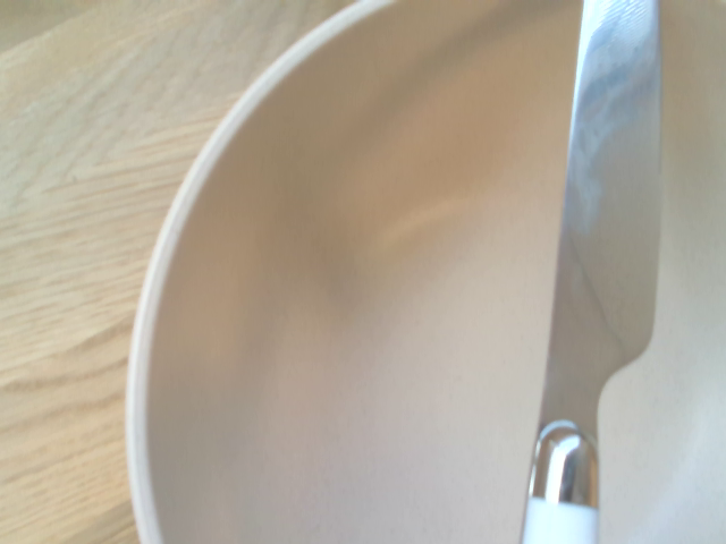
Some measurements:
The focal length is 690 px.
Compute the depth of the point at (152, 183) in camera coordinates. Use centimetres. Number only. 22
How far into the scene is the point at (10, 175), counting from the camera (centimetres)? Number only. 21
Compute the depth of the point at (85, 40) in camera coordinates. Use centimetres. Number only. 22
